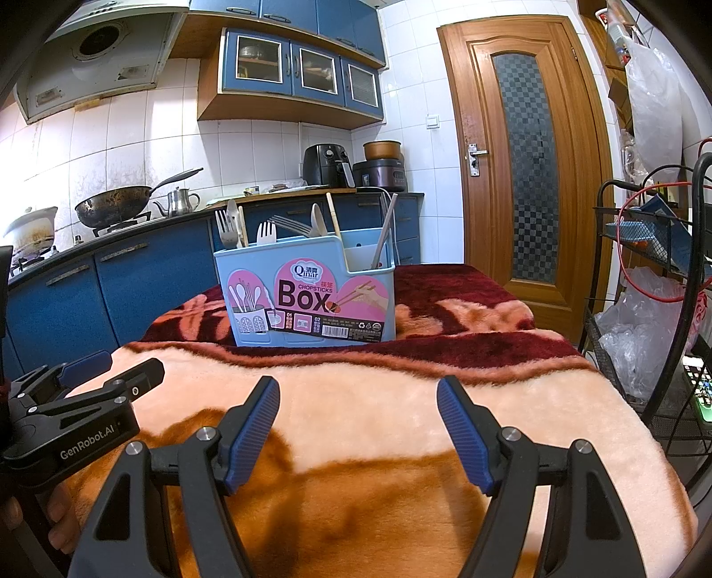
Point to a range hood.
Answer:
[98, 49]

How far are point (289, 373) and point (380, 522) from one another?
0.15 m

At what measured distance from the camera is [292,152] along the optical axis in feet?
4.52

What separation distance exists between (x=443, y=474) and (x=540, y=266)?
4.650 ft

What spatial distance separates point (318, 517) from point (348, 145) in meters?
2.01

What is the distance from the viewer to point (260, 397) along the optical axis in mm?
95

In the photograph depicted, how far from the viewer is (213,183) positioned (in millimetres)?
1100

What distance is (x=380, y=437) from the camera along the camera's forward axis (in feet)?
0.52

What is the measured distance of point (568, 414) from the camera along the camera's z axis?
0.458 ft

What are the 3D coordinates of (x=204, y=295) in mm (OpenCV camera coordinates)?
(-309, -28, 494)

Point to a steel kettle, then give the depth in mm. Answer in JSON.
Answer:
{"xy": [180, 201], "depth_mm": 937}

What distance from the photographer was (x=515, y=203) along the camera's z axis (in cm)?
113.7

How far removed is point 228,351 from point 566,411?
0.32 meters

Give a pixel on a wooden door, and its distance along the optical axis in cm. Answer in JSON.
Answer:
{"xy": [525, 165], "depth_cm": 102.6}

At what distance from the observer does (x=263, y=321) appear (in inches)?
10.93

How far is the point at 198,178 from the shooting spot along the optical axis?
3.400 ft

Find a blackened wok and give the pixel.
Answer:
[114, 206]

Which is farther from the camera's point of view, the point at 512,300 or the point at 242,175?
the point at 242,175

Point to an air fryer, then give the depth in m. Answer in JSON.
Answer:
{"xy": [327, 166], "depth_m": 1.225}

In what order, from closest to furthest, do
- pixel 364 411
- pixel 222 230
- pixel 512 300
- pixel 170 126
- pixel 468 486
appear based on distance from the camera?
pixel 468 486, pixel 364 411, pixel 222 230, pixel 512 300, pixel 170 126

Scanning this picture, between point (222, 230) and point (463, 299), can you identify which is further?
point (463, 299)

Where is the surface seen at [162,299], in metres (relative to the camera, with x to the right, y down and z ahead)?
(-0.562, -0.027, 0.644)
